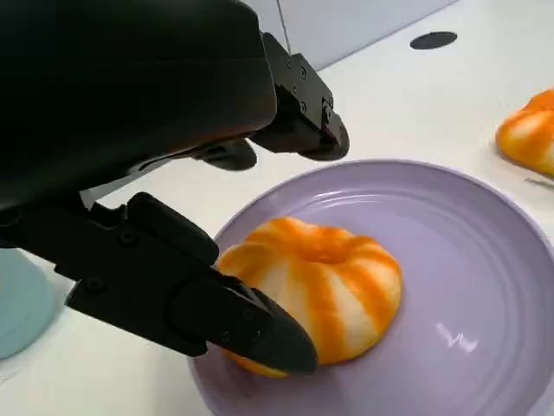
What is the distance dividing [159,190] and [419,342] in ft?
0.945

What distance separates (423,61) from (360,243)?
298mm

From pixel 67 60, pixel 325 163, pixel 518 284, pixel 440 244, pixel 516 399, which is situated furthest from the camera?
pixel 325 163

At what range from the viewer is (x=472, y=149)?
26.5cm

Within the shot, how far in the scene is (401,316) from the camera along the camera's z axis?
182mm

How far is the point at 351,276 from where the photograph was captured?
0.167 metres

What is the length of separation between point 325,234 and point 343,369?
76 mm

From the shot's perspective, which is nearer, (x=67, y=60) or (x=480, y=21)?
(x=67, y=60)

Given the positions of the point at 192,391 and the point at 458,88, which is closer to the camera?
the point at 192,391

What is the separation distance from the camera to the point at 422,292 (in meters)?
0.188

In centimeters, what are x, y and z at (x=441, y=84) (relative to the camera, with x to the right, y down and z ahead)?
(16.4, -12.8, 34.6)

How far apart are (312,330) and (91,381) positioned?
0.521 feet

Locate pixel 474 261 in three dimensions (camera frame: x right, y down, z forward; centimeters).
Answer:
(10.8, 2.9, 18.9)

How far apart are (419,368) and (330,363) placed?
0.042 m

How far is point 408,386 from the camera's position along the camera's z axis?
0.513 feet

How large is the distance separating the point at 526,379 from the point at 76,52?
18.5cm

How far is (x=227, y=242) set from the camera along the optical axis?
0.778 ft

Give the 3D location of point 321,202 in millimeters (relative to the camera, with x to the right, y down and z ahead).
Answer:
(30, -5, 255)

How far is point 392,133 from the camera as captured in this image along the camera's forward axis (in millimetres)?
310

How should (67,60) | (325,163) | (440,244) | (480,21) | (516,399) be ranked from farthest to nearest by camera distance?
(480,21) > (325,163) > (440,244) > (516,399) > (67,60)

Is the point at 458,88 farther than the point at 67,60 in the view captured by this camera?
Yes

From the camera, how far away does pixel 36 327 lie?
25.0cm

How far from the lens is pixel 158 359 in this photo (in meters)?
0.213
